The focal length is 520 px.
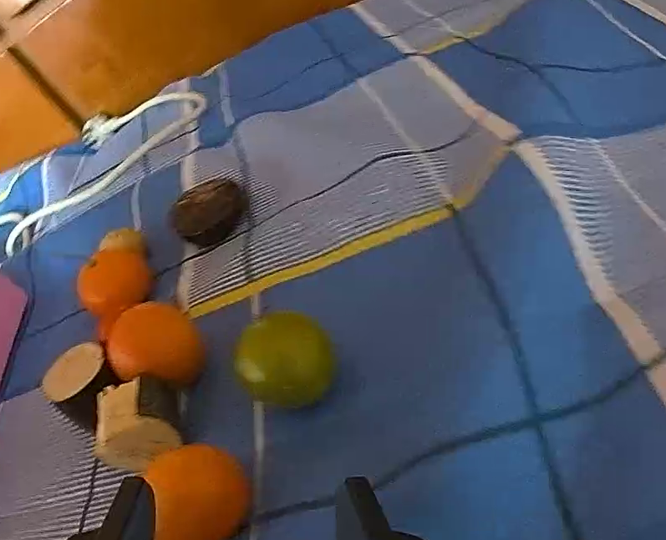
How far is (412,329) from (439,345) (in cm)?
1.4

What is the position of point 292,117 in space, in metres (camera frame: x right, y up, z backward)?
(-0.024, 0.100, -0.324)

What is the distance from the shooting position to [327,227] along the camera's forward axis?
237mm

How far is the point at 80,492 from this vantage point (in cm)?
18.1

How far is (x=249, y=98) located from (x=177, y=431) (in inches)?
10.59

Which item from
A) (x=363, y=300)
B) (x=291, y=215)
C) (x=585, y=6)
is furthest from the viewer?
(x=585, y=6)

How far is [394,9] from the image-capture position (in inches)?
15.29

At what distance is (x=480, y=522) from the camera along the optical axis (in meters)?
0.118

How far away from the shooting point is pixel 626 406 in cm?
12.3

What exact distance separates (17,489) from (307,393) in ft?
0.514

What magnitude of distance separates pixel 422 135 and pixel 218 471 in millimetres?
192

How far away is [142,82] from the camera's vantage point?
1.526 ft

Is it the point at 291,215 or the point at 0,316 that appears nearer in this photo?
the point at 291,215

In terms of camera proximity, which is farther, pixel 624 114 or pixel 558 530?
pixel 624 114

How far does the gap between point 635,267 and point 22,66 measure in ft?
1.726

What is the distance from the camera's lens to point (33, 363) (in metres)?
0.264

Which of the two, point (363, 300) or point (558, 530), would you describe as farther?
point (363, 300)

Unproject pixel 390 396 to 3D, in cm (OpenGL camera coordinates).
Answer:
(1.9, -3.9, -16.0)

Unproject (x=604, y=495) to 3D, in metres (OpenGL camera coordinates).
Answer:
(0.072, -0.053, -0.109)

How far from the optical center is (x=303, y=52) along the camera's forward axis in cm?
38.6

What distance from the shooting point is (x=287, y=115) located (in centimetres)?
32.7

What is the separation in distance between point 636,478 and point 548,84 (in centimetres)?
18.3

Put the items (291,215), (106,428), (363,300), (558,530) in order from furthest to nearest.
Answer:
(291,215)
(363,300)
(106,428)
(558,530)
